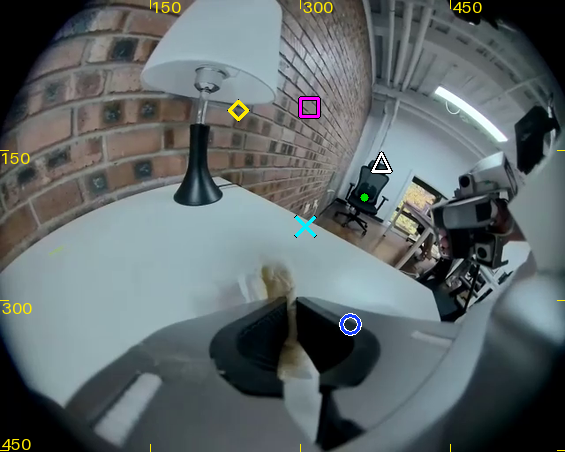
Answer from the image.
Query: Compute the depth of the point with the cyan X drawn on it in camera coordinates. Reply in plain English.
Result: From the viewpoint of this photo, the point with the cyan X drawn on it is 246 mm away.
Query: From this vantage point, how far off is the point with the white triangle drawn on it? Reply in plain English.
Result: Seen from the camera, the point with the white triangle drawn on it lies at a depth of 2307 mm.
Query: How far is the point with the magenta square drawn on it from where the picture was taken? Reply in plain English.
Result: Along the camera's viewing axis, the point with the magenta square drawn on it is 517 mm out.
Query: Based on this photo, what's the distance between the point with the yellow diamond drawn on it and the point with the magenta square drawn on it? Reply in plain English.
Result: In the real scene, the point with the yellow diamond drawn on it and the point with the magenta square drawn on it are separated by 435 mm, point to point.
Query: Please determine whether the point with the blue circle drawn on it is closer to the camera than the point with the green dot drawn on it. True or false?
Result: True
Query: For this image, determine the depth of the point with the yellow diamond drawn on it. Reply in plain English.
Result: The camera is separated from the point with the yellow diamond drawn on it by 286 mm.
